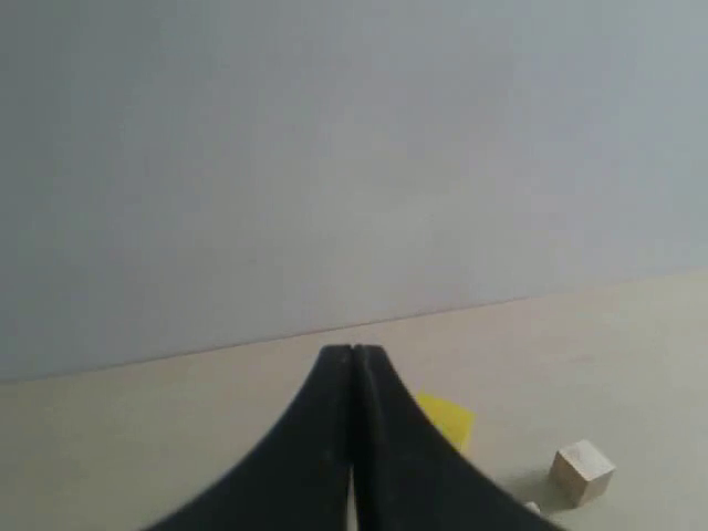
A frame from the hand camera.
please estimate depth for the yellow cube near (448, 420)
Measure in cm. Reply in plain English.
From where the picture was taken, the yellow cube near (448, 420) is about 53.9 cm away.
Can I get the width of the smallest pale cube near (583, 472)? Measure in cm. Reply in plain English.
A grasp on the smallest pale cube near (583, 472) requires a jaw opening of about 5.7 cm.
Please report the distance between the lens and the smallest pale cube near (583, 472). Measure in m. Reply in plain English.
In camera coordinates, the smallest pale cube near (583, 472) has a depth of 0.525 m.
